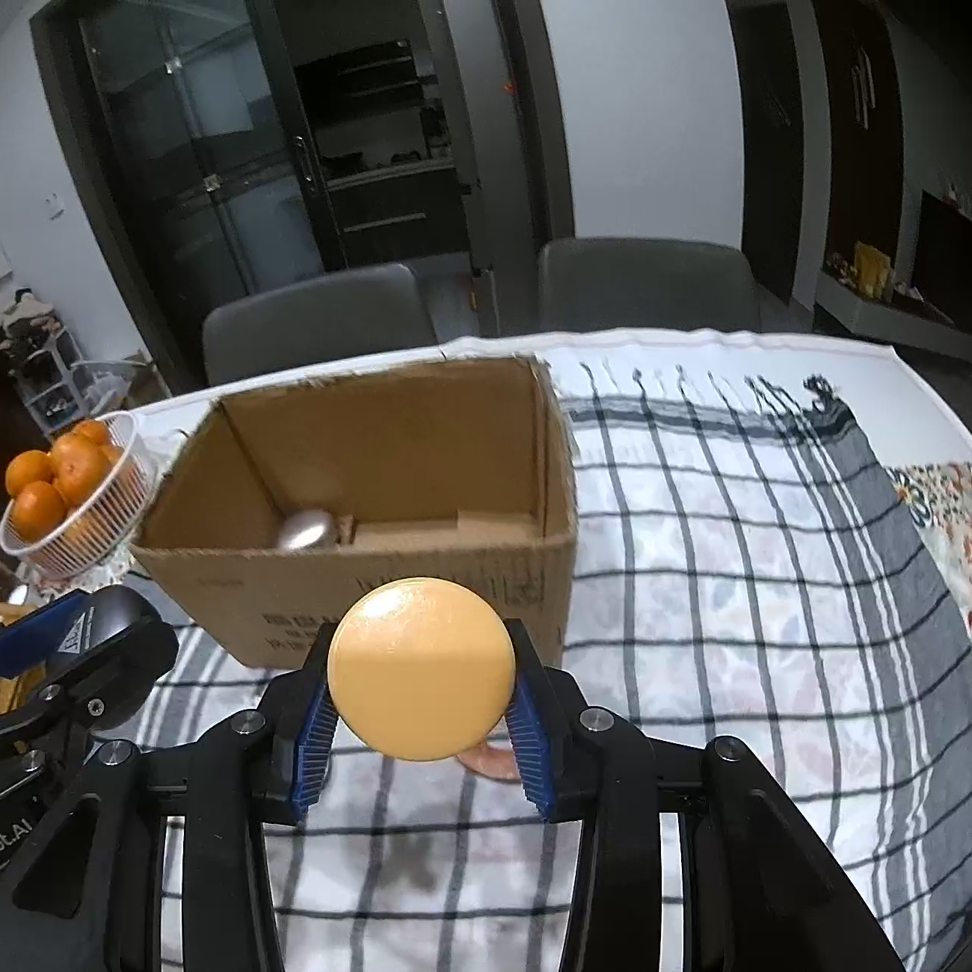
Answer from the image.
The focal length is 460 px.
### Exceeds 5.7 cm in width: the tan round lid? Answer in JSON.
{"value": false}

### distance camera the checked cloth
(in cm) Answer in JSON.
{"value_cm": 27.6}

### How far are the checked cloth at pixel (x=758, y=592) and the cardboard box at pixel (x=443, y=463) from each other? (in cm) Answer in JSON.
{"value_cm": 26.4}

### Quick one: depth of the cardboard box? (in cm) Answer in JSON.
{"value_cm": 33.3}

